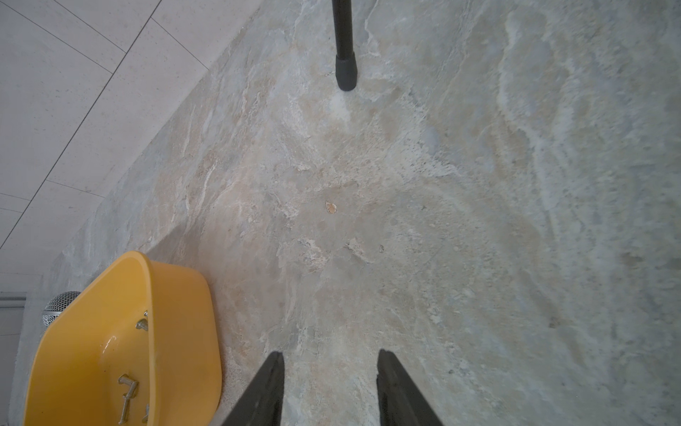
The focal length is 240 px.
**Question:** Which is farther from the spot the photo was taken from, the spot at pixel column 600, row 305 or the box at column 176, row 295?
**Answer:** the box at column 176, row 295

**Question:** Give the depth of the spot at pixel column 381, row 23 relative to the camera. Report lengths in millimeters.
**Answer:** about 214 millimeters

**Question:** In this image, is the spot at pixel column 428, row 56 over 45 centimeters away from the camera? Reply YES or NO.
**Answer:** NO

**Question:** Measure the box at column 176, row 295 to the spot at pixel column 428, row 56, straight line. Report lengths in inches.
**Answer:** about 10.8 inches

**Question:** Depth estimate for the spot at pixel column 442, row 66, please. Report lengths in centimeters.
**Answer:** about 17.7 centimeters

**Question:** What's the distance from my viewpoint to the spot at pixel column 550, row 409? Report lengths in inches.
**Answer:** about 4.5 inches

